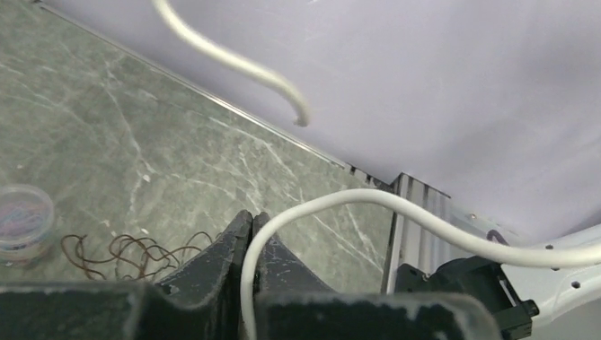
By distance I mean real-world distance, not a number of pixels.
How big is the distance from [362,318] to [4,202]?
15.42 inches

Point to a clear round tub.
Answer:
(13, 221)

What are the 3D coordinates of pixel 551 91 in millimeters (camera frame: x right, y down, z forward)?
(325, -103, 530)

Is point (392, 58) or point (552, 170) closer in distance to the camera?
point (392, 58)

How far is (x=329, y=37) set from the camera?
22.05 inches

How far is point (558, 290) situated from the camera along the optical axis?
331mm

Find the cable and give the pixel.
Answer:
(428, 222)

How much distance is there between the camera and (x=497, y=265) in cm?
35.9

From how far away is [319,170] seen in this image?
59.4 centimetres

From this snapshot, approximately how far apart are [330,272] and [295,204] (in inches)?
4.00

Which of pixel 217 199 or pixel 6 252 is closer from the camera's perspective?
pixel 6 252

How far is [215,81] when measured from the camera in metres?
0.652

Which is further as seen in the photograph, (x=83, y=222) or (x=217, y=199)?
(x=217, y=199)

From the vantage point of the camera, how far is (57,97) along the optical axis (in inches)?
18.89

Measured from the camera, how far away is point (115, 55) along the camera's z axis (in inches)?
22.96

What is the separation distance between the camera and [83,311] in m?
0.031

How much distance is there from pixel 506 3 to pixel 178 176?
44.9 cm

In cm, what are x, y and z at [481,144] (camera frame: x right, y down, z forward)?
(27.0, -3.7, 60.1)

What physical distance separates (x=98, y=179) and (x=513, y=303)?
43.2 cm
